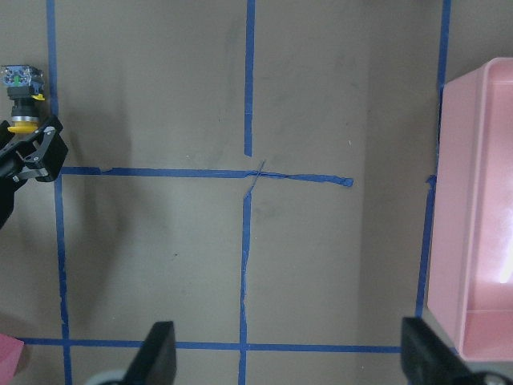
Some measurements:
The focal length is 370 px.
Question: How far in the gripper's pointing direction does the pink bin seen at (x=473, y=122) lie beyond the fingertips?
A. 10.9 cm B. 23.5 cm C. 5.0 cm
Answer: B

Question: With depth held fixed, what translation aligns the gripper with the pink bin seen at (x=473, y=122)?
A. right: 20.7 cm; down: 10.8 cm B. right: 20.7 cm; up: 10.8 cm C. left: 20.7 cm; up: 10.8 cm D. left: 20.7 cm; down: 10.8 cm
Answer: B

